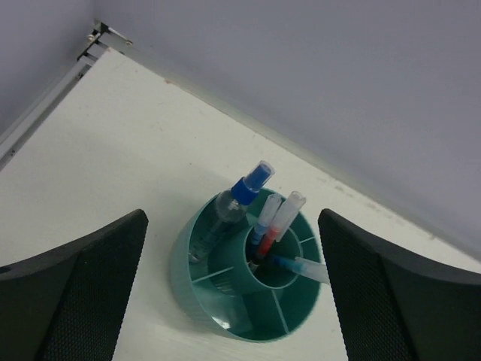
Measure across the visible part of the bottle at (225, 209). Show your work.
Actual span ≈ 3.0 cm
Endpoints: (215, 200), (238, 222)
Apparent span = sqrt((238 - 215)^2 + (222 - 200)^2) = 32 px
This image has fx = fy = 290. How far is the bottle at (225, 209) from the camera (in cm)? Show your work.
Depth = focal length * actual span / apparent span = 290 * 3.0 / 32 = 27.2 cm
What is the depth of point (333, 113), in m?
0.452
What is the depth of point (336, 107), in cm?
44.1
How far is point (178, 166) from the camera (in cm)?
39.1
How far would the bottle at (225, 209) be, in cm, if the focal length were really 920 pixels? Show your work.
Depth = focal length * actual span / apparent span = 920 * 3.0 / 32 = 86.2 cm
